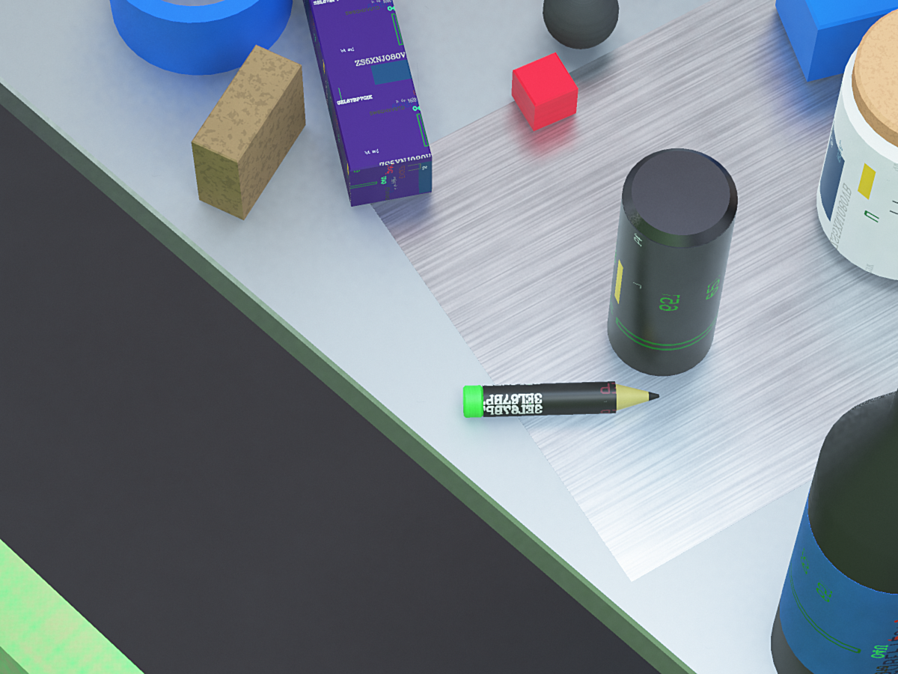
the marker located at (550, 399)–the box located at (249, 132) distance:
0.2 m
viewer distance to the can located at (670, 260):
1.3 m
estimated 3D distance, the point at (382, 54) to the can located at (670, 260):
0.2 m
shallower of the box located at (249, 132) and the point at (3, 326):
The box located at (249, 132)
the block located at (544, 91) depth estimate:
1.5 m
straight-line distance the point at (425, 192) to the point at (3, 326):
1.1 m
